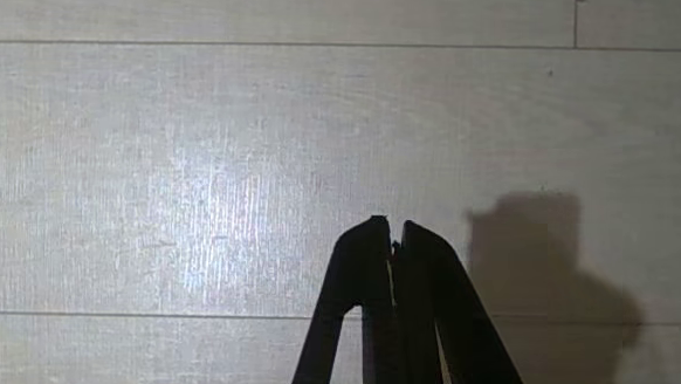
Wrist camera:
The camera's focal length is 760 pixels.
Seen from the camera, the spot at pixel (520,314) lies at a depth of 55.0 centimetres.
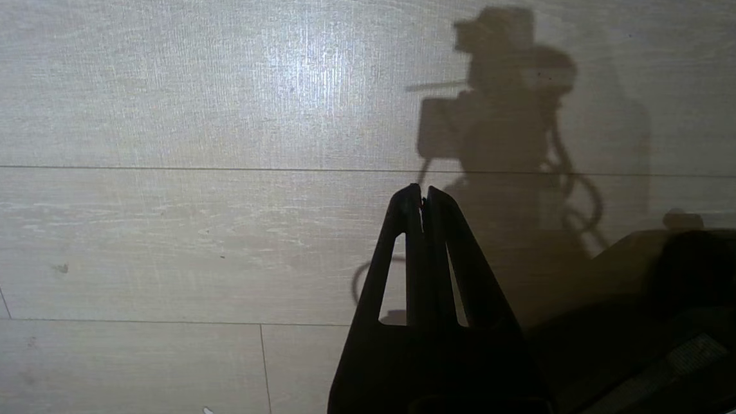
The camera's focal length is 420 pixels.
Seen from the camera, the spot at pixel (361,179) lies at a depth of 45.0 centimetres.
